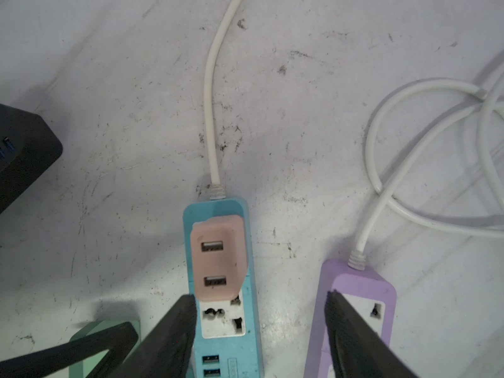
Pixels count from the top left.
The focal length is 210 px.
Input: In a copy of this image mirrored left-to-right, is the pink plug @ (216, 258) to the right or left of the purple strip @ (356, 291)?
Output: right
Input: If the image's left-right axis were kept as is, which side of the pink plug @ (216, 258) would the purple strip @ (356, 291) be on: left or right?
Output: right
